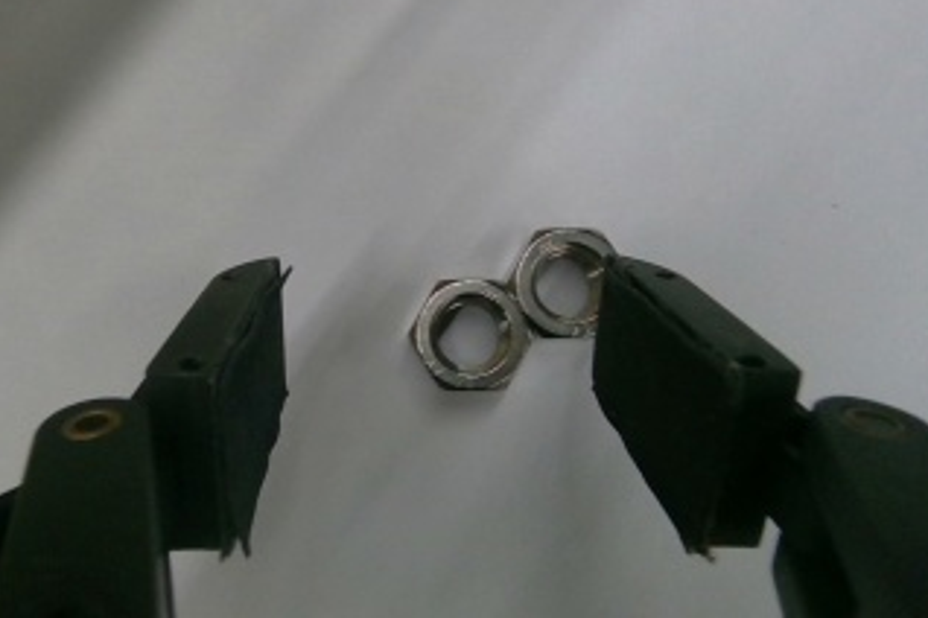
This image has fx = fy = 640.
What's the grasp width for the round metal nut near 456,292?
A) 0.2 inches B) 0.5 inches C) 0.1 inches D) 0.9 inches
D
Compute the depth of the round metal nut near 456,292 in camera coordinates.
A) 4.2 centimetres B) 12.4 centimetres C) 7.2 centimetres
B
